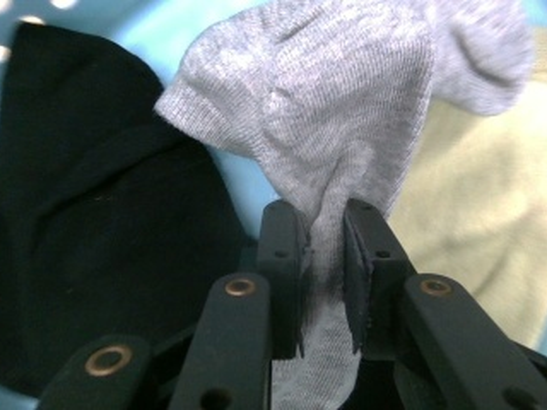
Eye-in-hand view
Checking: how far is the grey sock at (330, 94) from my camera right now in cm? Number only.

8.9

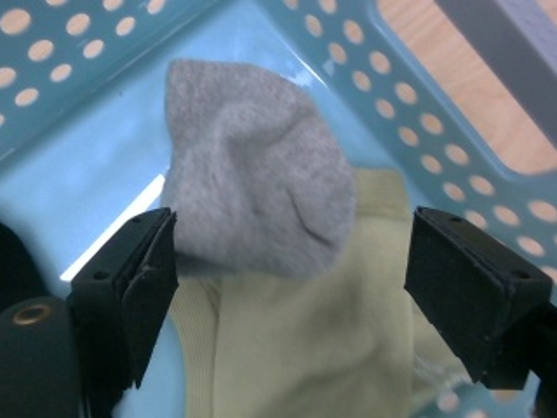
Checking: how far is the spot at (40, 211) from my camera right now in cm? Number only.

14.8

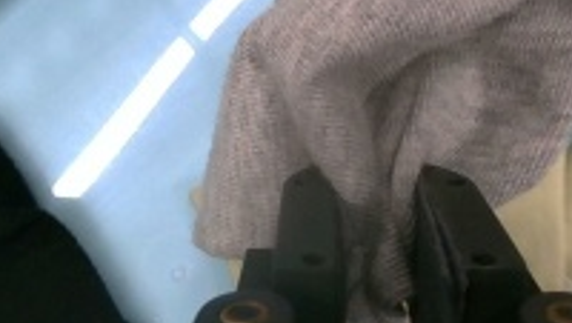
Checking: how far is the grey sock at (424, 18) from my camera right now in cm? Number only.

8.7

